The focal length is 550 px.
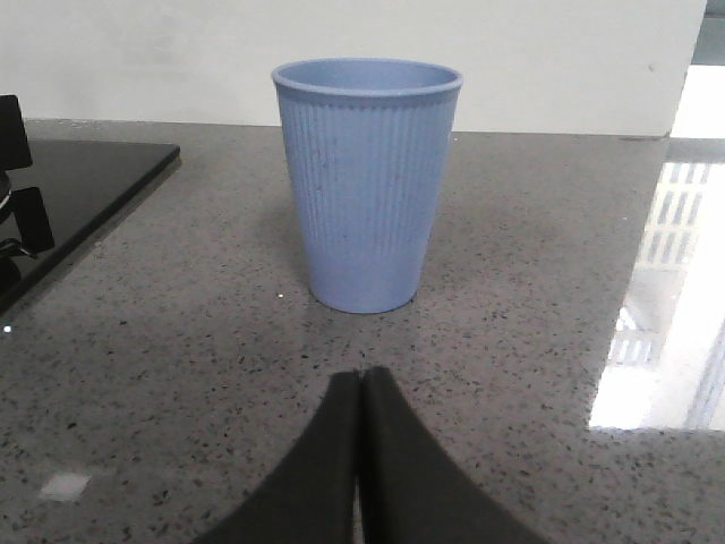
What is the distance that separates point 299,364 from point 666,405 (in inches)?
5.64

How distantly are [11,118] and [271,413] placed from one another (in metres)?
0.29

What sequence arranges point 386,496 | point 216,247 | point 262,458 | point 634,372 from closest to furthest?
1. point 386,496
2. point 262,458
3. point 634,372
4. point 216,247

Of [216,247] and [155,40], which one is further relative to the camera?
[155,40]

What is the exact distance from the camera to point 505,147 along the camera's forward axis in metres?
0.49

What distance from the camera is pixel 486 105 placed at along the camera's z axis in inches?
21.04

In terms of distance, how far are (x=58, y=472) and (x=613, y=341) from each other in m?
0.22

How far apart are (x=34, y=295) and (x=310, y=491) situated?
0.837ft

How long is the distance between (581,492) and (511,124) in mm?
424

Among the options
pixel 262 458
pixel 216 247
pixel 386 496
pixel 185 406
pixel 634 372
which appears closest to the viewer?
pixel 386 496

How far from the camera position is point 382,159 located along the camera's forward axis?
215 mm

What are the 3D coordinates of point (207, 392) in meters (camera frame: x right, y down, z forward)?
(-0.060, 0.050, 0.212)

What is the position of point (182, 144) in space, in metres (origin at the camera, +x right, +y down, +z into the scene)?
(-0.160, -0.101, 0.485)

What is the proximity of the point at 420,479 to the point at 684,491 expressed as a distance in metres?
0.15

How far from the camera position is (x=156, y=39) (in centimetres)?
52.0

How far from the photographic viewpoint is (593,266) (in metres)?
0.31

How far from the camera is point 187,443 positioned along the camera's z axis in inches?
7.46

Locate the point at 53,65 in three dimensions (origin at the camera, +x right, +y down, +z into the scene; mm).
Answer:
(-299, -186, 535)

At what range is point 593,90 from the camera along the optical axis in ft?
1.72

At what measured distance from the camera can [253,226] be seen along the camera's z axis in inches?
13.67

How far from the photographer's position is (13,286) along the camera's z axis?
26.1 cm

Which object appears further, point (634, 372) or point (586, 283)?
point (586, 283)
